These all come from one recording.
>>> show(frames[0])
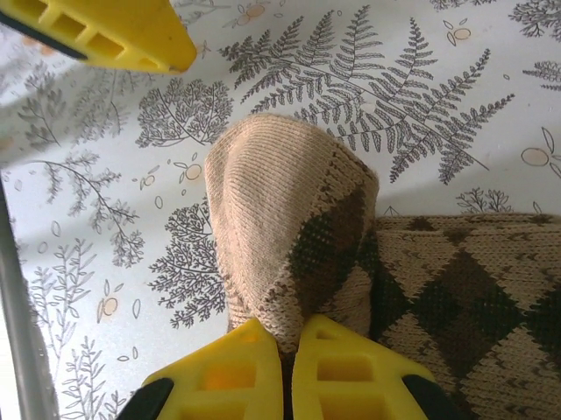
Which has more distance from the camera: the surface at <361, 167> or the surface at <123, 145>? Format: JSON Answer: {"result": "surface at <123, 145>"}
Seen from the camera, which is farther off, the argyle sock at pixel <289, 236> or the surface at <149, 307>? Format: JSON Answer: {"result": "surface at <149, 307>"}
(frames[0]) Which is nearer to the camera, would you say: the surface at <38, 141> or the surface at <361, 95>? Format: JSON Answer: {"result": "surface at <361, 95>"}
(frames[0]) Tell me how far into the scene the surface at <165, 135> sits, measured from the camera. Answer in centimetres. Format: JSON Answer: {"result_cm": 19.0}
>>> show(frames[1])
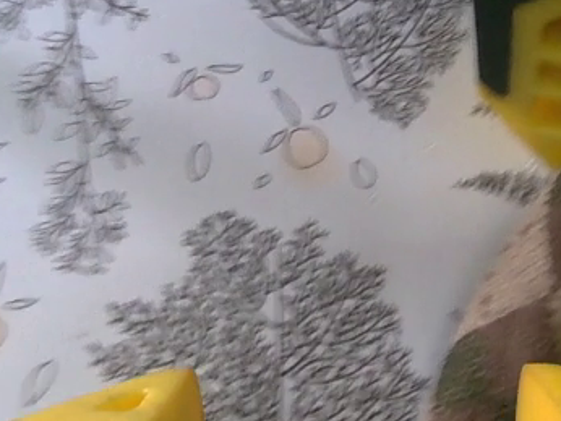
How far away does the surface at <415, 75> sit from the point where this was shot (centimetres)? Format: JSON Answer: {"result_cm": 14.1}
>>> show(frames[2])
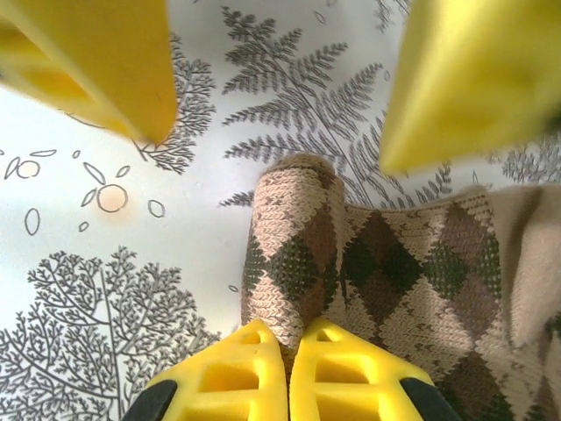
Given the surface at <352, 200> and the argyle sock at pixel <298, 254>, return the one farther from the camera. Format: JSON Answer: {"result": "surface at <352, 200>"}
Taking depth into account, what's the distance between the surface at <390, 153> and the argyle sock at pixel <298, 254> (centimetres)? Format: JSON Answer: {"result_cm": 3.2}
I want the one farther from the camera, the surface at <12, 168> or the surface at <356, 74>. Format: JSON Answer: {"result": "surface at <356, 74>"}
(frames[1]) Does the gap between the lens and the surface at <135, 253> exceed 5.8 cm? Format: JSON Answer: {"result": true}
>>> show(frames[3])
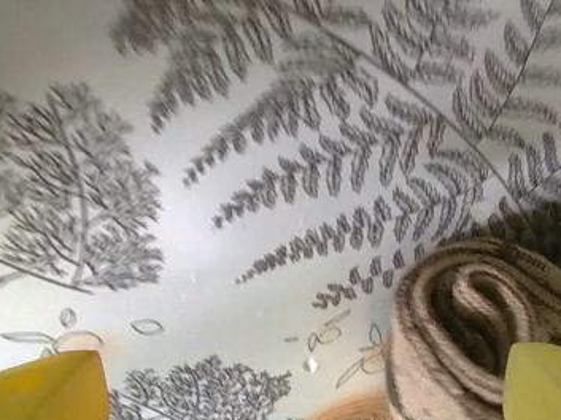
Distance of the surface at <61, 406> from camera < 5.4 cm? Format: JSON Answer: {"result": false}
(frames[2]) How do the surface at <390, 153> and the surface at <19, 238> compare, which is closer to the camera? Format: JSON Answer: {"result": "surface at <390, 153>"}
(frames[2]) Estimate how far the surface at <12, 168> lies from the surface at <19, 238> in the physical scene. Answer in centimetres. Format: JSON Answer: {"result_cm": 2.2}
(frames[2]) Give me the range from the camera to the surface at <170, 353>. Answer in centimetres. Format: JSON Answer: {"result_cm": 10.1}
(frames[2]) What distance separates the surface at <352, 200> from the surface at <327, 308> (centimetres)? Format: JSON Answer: {"result_cm": 5.2}
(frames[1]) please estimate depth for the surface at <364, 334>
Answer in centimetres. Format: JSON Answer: {"result_cm": 13.0}
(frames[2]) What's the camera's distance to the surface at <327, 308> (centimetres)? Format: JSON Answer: {"result_cm": 9.0}
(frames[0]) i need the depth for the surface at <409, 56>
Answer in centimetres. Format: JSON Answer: {"result_cm": 16.3}
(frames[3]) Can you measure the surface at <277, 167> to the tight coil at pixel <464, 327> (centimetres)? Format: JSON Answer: {"result_cm": 5.6}
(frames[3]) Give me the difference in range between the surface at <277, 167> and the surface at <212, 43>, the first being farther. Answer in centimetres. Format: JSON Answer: {"result_cm": 2.1}
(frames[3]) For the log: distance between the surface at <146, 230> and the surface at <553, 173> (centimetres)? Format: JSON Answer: {"result_cm": 8.8}
